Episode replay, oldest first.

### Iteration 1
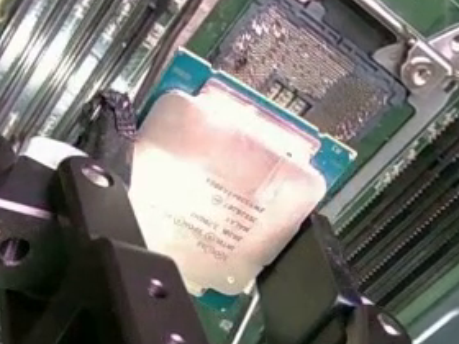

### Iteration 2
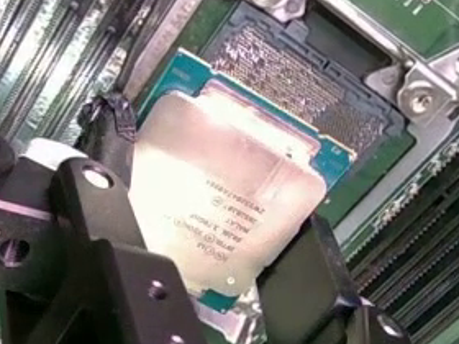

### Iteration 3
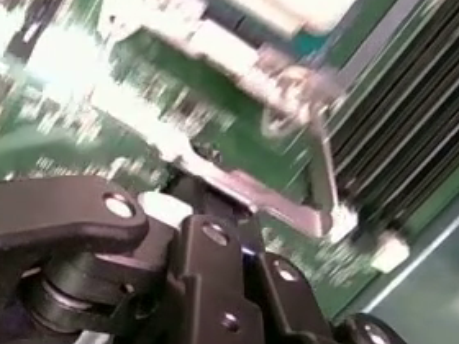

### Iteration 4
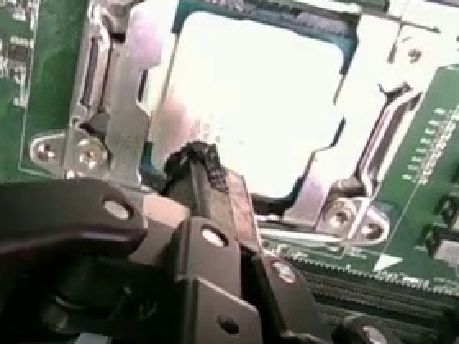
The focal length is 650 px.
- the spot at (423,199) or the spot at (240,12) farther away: spot at (423,199)
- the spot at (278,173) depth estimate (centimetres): 17.3
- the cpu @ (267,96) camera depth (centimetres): 16.3
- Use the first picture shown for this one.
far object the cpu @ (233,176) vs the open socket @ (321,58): open socket
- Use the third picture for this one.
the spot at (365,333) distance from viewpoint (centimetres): 12.0
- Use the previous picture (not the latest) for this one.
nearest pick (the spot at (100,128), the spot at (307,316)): spot at (307,316)
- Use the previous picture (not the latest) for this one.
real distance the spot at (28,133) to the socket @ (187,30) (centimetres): 5.9
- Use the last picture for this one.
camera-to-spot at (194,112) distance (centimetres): 16.4
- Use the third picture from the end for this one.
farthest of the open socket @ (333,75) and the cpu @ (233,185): open socket
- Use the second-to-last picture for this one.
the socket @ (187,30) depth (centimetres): 18.2
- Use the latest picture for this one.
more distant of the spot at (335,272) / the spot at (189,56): spot at (335,272)
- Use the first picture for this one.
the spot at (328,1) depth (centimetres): 18.3
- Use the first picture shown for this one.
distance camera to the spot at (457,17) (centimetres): 18.8
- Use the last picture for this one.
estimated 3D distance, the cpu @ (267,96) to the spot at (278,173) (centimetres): 2.2
